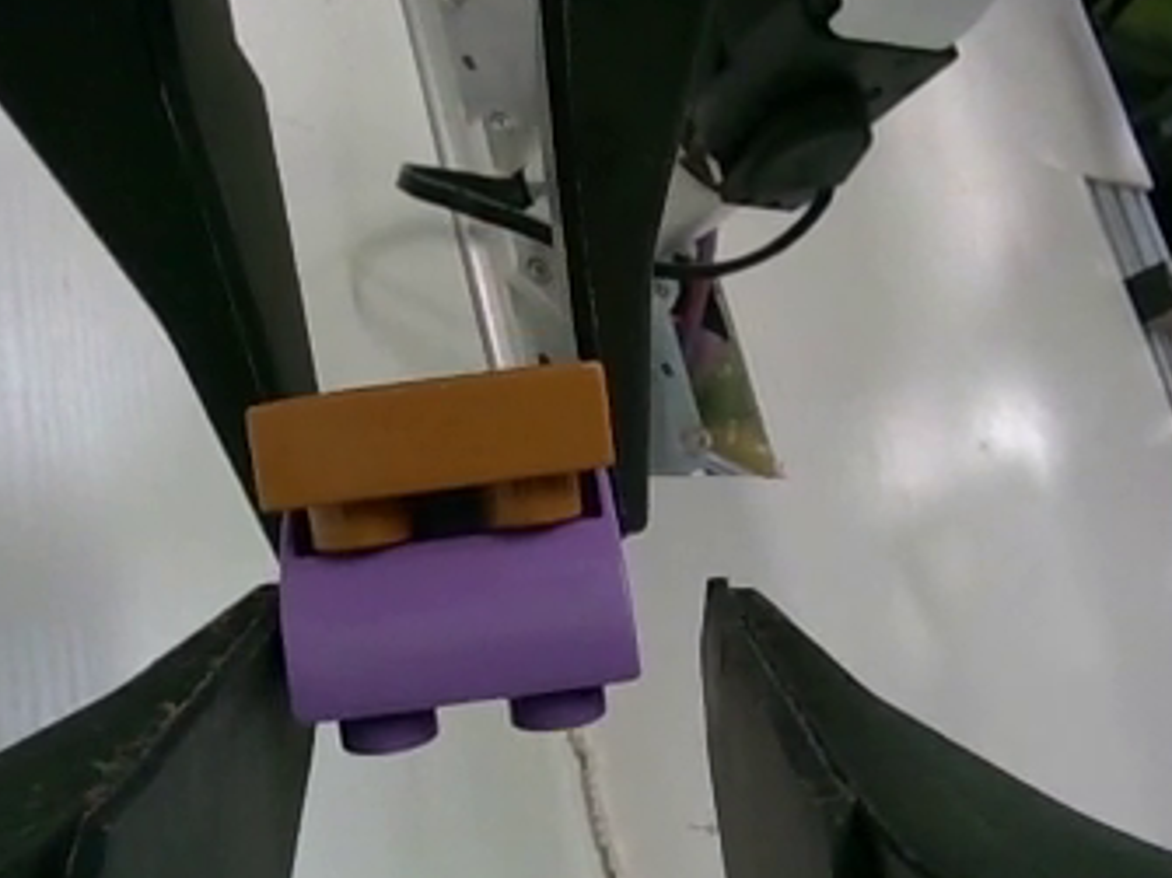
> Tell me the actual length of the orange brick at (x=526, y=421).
0.032 m
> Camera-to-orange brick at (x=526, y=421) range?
0.123 m
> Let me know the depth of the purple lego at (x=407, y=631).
0.124 m
